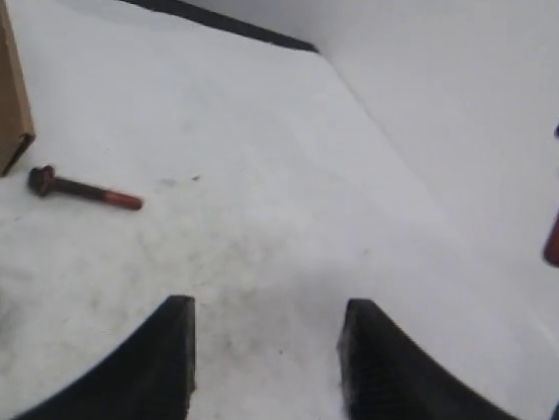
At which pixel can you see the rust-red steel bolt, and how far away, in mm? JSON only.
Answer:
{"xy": [81, 190], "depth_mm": 313}

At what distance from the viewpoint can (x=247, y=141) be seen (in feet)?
1.664

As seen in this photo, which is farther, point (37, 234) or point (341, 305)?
point (341, 305)

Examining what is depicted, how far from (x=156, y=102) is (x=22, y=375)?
0.890ft

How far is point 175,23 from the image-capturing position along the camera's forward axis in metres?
0.563

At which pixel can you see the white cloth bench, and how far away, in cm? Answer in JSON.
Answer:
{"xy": [273, 132], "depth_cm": 55.8}

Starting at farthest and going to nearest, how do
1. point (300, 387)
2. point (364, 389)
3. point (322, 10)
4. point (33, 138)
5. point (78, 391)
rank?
point (322, 10)
point (300, 387)
point (33, 138)
point (364, 389)
point (78, 391)

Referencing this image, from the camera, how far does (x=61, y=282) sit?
277mm

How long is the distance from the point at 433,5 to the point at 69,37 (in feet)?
1.766

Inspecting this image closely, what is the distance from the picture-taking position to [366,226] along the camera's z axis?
1.844ft

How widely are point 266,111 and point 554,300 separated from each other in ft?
1.499

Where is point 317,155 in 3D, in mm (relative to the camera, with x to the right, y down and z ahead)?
(46, -65, 595)

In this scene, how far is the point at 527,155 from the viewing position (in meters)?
0.677

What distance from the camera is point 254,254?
1.323ft

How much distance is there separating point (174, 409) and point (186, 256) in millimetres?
254

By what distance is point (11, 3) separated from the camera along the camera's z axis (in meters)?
0.395

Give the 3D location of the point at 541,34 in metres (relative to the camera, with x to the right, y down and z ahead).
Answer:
(0.331, -0.222, 0.645)

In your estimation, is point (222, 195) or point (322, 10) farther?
point (322, 10)

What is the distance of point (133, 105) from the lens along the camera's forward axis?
41.9 centimetres
